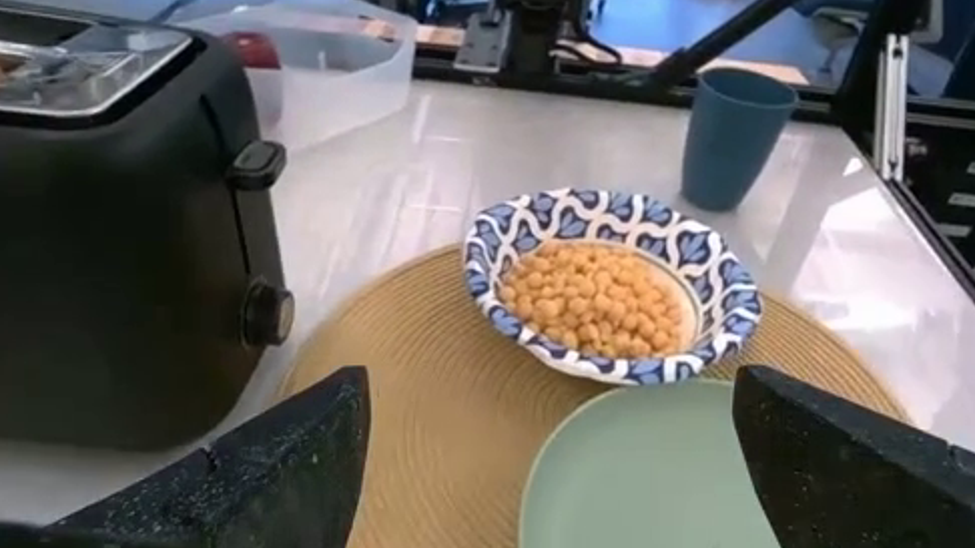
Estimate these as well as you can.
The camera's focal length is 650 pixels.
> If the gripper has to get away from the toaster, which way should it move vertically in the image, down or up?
down
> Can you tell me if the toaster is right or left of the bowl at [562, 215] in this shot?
left
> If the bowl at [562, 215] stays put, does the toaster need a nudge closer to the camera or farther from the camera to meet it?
farther
